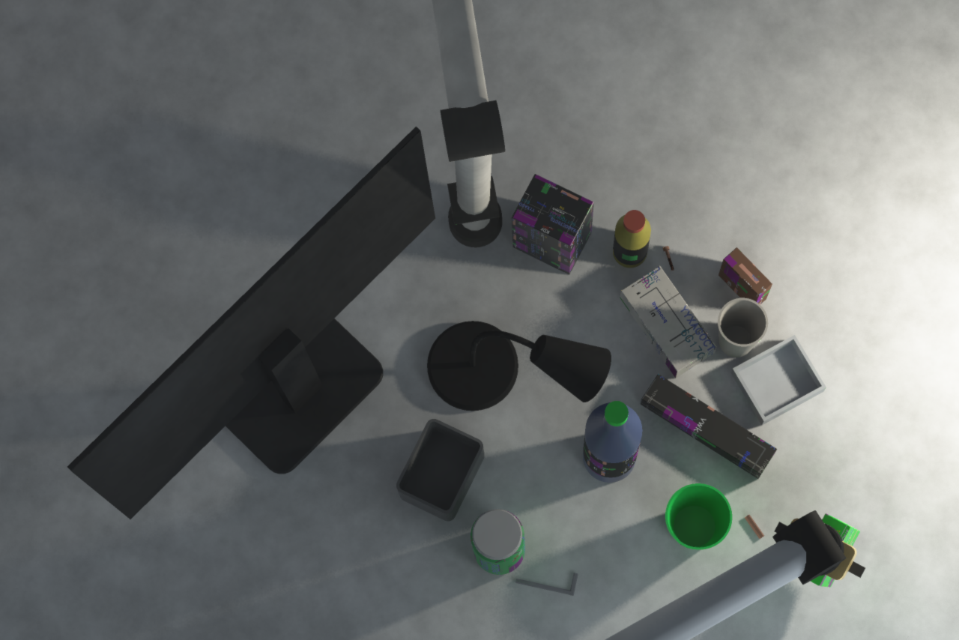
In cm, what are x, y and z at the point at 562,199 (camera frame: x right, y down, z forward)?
(11.5, -16.7, 288.8)

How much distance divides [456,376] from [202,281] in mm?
401

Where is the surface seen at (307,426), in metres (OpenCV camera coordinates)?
(-0.245, 0.152, 2.960)

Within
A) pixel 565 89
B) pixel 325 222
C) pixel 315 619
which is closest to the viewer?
pixel 325 222

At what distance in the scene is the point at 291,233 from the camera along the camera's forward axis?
9.985 feet

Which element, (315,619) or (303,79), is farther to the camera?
(303,79)

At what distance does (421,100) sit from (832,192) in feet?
2.034

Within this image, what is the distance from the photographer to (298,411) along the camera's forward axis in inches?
116.77

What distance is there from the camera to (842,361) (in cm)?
297.1

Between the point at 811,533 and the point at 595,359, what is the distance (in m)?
0.432

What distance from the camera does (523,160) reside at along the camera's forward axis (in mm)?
3061

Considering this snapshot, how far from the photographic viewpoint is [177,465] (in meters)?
2.789

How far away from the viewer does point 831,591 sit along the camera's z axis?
288.9cm

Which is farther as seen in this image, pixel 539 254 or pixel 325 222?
pixel 539 254

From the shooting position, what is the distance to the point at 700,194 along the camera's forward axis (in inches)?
119.67

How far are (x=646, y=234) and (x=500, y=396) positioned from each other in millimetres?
310

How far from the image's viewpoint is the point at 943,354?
296.9 cm
